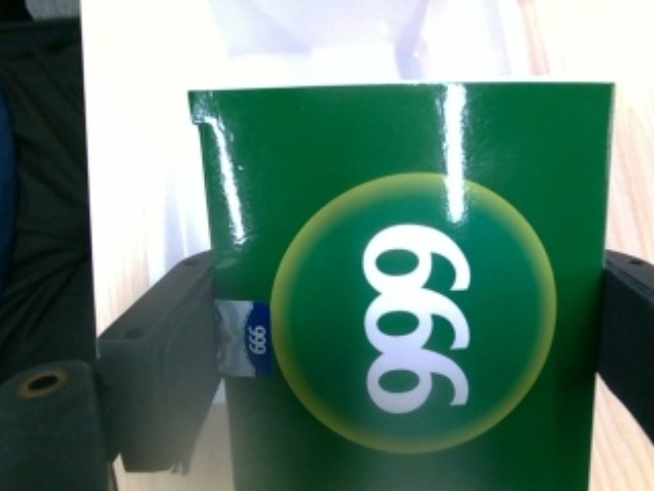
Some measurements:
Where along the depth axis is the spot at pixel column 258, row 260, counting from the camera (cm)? Around 8.4cm.
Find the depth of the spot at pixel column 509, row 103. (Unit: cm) It's 7.4cm away.
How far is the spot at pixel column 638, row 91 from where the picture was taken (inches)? The depth is 12.8in.
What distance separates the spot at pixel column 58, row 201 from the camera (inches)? The camera is 15.8in from the spot at pixel column 58, row 201.
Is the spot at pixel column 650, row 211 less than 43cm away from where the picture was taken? yes
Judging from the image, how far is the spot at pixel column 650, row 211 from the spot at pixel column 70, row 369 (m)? 0.376m or so.
